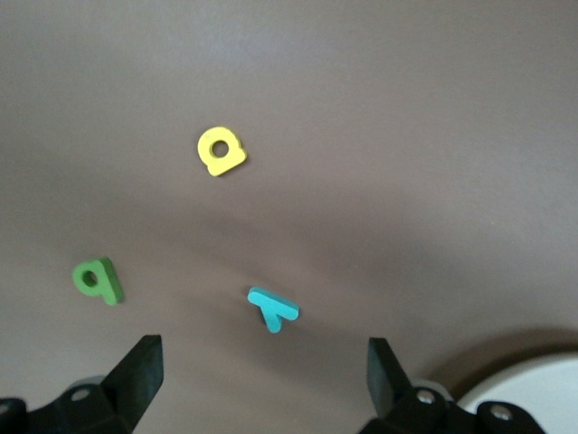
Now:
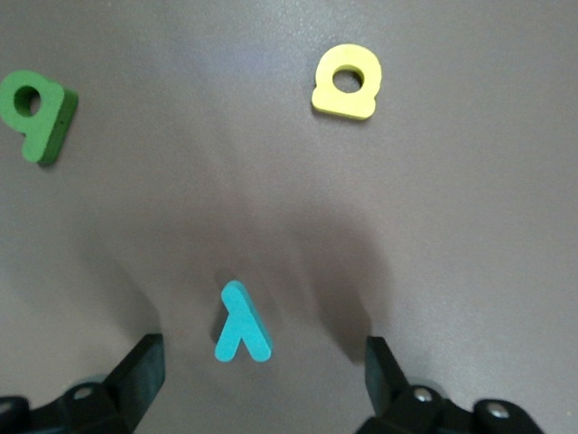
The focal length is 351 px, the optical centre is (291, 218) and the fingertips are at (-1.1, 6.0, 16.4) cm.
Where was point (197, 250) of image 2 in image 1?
[221, 285]
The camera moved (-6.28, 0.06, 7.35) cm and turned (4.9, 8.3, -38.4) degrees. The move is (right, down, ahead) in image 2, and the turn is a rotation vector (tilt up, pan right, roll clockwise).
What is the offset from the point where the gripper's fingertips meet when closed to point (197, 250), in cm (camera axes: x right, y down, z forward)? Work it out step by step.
Match in image 1: (221, 285)
Lens distortion: small
Corrected for the turn = (221, 285) rotated by (-4.9, -8.3, 38.4) degrees = (130, 239)
Disparity in x = 130 − 197 = -67 px
Pixels from centre = 130 − 291 = -161 px
Depth = (focal length × move right − pixels from centre × move ahead) / disparity = (351 × (-6.28) − (-161) × 7.35) / (-67) = (-2204.28 − (-1183.35)) / (-67) = -1020.93 / (-67) = 15.2 cm
Right of the camera = (x − centre x) × depth / focal length = (197 − 291) × 15.2 / 351 = -4.1 cm
Down from the camera = (y − centre y) × depth / focal length = (250 − 218) × 15.2 / 351 = 1.4 cm
Offset = (right, down, depth) − fingertips = (-4.1, 1.4, 15.2) − (-1.1, 6.0, 16.4) = (-3.0, -4.6, -1.2) cm
If I closed now, would that point be between the fingertips? no
